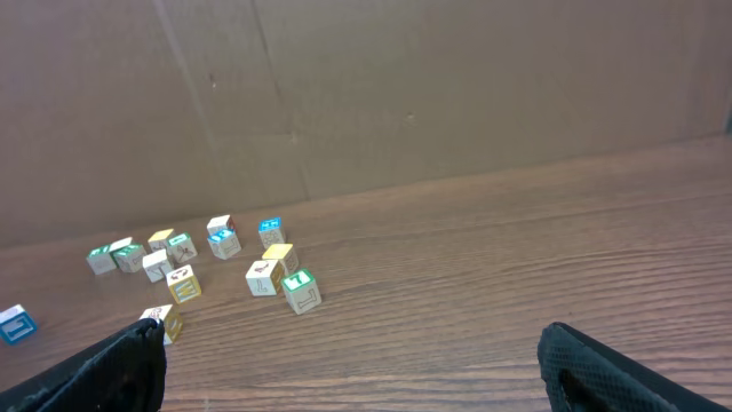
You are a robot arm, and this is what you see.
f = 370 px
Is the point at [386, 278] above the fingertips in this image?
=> yes
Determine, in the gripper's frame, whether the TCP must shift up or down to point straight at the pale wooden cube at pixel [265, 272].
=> down
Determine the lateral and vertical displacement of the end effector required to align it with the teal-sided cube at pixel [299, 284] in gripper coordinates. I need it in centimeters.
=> left by 6.7, then down by 16.3
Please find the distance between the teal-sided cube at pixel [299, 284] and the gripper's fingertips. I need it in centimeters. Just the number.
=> 30.0
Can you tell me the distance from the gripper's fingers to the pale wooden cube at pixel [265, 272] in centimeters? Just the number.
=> 34.4
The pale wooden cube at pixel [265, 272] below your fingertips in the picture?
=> no
